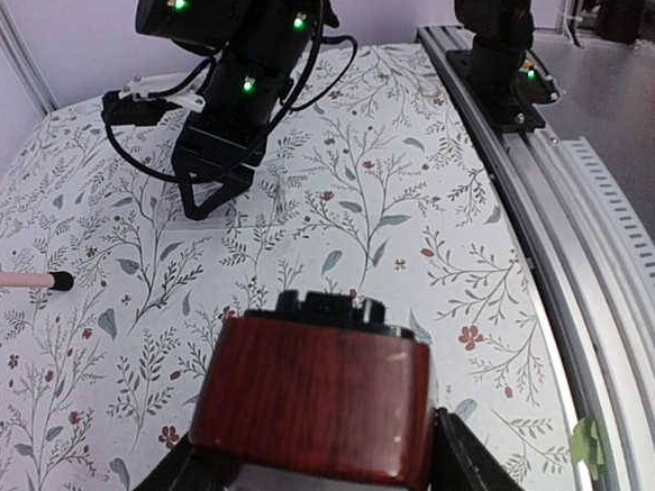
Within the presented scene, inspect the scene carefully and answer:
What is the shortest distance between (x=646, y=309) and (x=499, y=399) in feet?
0.524

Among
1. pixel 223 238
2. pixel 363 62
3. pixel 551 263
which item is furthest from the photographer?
pixel 363 62

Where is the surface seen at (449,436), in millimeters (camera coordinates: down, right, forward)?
(45, 29, 80)

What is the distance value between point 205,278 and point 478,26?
0.385m

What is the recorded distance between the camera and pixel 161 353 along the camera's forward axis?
27.5 centimetres

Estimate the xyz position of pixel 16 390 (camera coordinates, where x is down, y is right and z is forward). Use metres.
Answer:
(0.136, -0.290, 0.258)

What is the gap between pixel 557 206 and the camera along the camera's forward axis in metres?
0.316

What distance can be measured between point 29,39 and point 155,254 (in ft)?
1.911

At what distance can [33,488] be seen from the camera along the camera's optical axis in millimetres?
204

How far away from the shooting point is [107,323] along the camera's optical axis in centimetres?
29.5

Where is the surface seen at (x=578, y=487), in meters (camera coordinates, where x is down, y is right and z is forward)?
(0.160, 0.166, 0.181)

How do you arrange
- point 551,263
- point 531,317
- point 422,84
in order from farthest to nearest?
point 422,84 > point 551,263 > point 531,317

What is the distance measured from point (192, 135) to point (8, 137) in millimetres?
551

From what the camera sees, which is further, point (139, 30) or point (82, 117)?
point (82, 117)

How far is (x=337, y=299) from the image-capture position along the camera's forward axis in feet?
0.226

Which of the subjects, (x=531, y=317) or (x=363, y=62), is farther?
(x=363, y=62)

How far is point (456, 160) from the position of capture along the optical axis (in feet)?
1.202

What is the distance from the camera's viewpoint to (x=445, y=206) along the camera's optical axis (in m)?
0.331

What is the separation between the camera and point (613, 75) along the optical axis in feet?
1.505

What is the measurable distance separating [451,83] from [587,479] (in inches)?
18.34

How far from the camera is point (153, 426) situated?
0.239 meters

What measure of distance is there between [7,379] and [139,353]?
164 millimetres

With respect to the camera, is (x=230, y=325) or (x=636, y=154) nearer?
(x=230, y=325)
